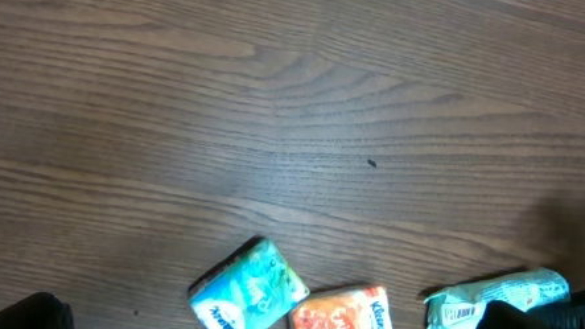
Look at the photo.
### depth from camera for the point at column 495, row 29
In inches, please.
15

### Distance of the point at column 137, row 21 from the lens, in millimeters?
322

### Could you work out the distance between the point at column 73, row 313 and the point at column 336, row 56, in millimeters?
283

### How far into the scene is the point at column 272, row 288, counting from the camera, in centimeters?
31

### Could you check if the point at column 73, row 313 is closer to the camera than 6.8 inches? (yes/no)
No

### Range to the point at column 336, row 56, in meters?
0.36

